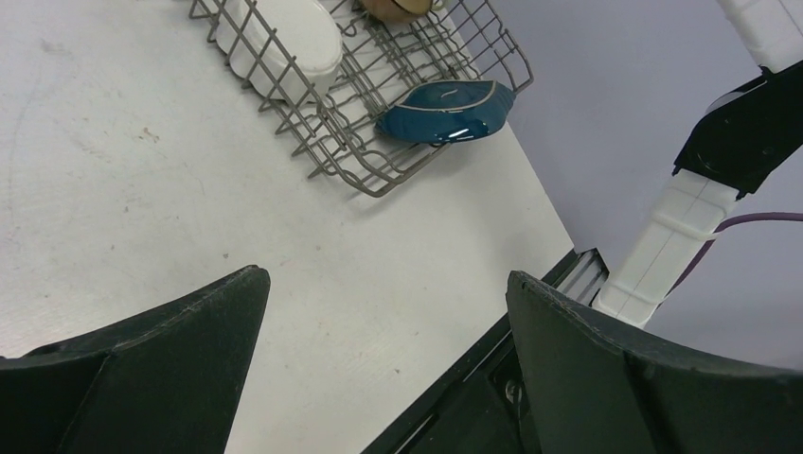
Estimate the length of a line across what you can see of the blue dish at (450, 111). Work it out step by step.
Physical size: about 16.0 cm
Edges: (386, 112), (508, 112)
Size in pixels = 508 - 386 = 122 px
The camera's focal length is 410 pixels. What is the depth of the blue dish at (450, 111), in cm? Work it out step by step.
Distance from the camera = focal length * physical size / size in pixels = 410 * 16.0 / 122 = 53.8 cm
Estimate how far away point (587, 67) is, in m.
0.681
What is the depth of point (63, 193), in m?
0.312
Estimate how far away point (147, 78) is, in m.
0.379
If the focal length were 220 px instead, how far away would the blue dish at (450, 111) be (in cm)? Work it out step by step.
Distance from the camera = focal length * physical size / size in pixels = 220 * 16.0 / 122 = 28.9 cm
